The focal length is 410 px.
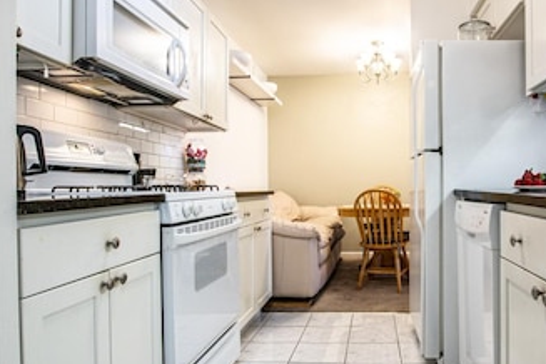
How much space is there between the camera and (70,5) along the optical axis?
1.68 metres

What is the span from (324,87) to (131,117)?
3.47 meters

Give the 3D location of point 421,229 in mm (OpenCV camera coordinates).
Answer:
(828, 264, 2152)

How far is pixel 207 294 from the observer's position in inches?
76.7

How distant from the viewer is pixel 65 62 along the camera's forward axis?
1674 mm

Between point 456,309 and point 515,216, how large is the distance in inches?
41.9

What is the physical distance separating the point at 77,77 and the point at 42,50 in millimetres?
339

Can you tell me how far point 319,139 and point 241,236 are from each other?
3.05 meters

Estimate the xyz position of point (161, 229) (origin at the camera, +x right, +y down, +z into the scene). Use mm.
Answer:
(-394, 180, 1671)

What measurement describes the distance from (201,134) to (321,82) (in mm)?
2504

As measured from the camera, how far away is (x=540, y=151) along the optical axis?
185cm

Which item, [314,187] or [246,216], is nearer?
[246,216]

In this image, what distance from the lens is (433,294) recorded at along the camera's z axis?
81.2 inches

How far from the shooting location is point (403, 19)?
353 centimetres

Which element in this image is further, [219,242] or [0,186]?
[219,242]

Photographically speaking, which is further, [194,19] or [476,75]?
[194,19]

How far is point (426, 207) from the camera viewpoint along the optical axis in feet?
6.78

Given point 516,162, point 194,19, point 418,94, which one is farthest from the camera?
point 194,19

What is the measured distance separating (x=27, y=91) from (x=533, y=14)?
6.94ft

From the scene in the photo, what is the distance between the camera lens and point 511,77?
190cm

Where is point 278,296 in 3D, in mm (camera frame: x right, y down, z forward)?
(80, 974, 3567)

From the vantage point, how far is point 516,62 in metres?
1.89

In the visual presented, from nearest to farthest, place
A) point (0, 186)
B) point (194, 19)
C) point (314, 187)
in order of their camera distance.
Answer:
point (0, 186) → point (194, 19) → point (314, 187)
